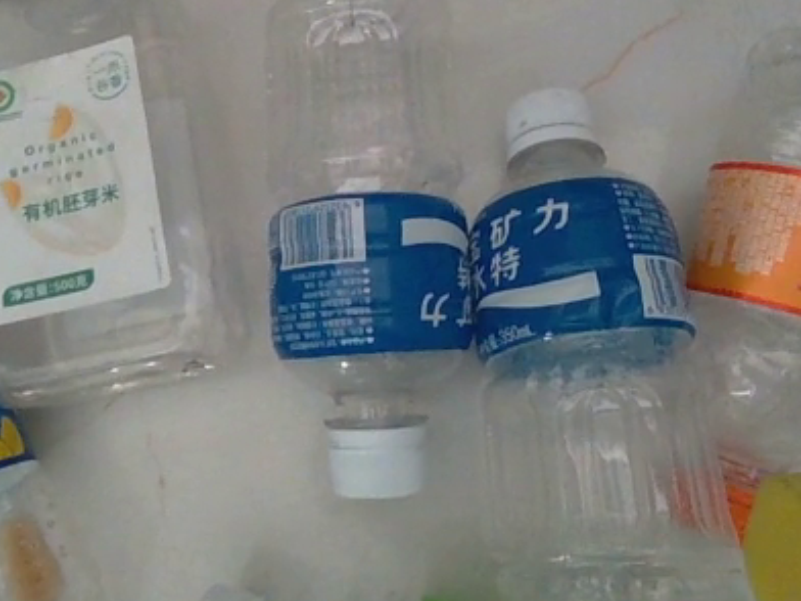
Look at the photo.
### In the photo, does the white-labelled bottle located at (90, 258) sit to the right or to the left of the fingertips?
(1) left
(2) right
(1) left

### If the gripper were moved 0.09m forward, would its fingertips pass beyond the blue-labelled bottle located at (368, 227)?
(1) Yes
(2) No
(2) No

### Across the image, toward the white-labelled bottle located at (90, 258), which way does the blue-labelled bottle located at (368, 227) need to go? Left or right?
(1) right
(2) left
(2) left

